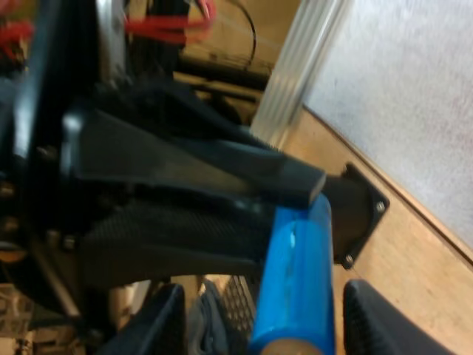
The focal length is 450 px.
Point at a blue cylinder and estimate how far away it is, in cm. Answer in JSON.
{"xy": [294, 310], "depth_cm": 9.5}
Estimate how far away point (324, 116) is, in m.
0.557
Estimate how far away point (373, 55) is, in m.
0.489
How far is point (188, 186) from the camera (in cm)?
14.2
